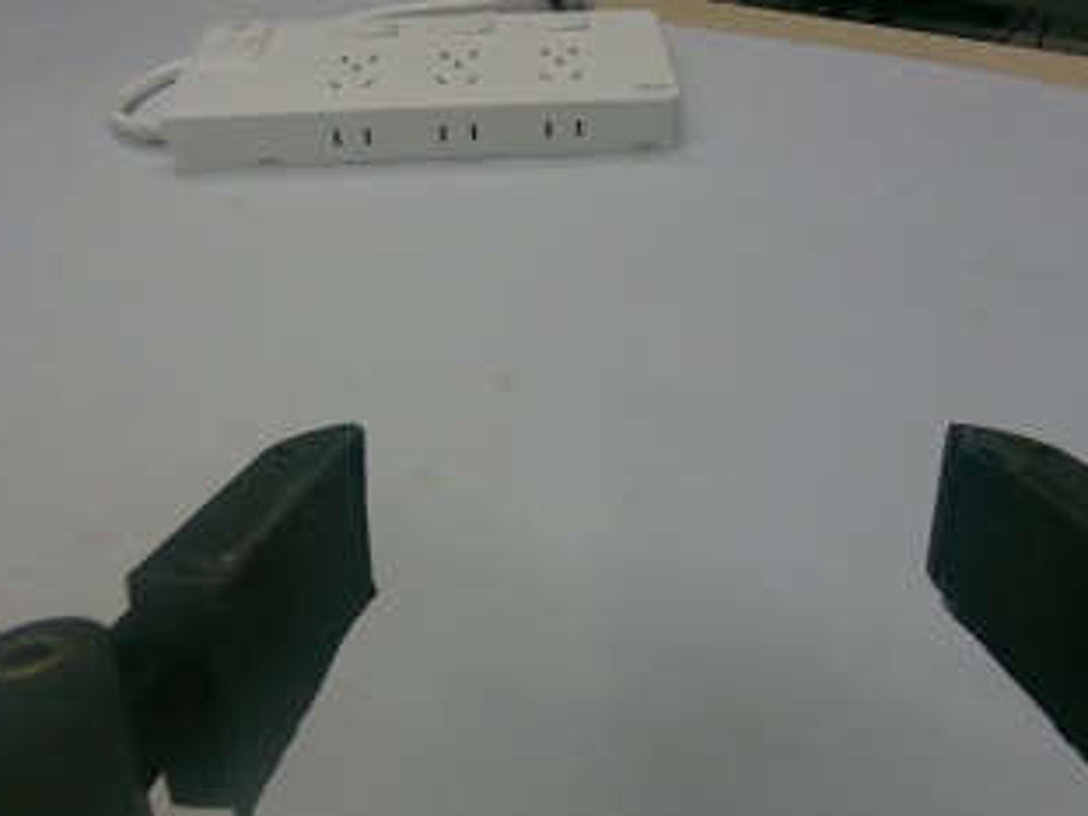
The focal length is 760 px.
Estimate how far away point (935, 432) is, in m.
0.226
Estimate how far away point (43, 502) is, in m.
0.214
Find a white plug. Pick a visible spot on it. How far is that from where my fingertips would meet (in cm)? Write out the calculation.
Where the fingertips would meet: at (639, 463), depth ≈ 11.2 cm
White plug: at (470, 85), depth ≈ 31.7 cm
Ahead = object depth - fingertip depth = 31.7 - 11.2 = 20.5 cm
Right of the fingertips ≈ -5.4 cm
Down from the fingertips ≈ -14.6 cm
Distance = √(ahead² + right² + down²) = √(20.5² + (-5.4)² + (-14.6)²) = 25.7 cm
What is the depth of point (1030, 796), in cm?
16.2
